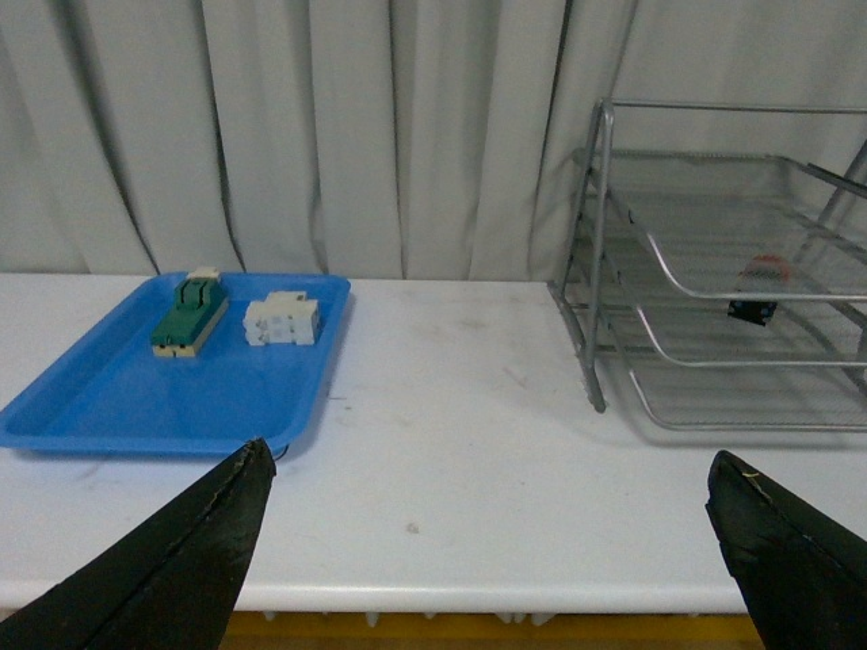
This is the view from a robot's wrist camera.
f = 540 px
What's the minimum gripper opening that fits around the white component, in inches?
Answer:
3.2 inches
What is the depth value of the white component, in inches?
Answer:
23.7 inches
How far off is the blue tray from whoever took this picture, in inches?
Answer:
21.4 inches
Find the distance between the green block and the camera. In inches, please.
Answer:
23.9 inches
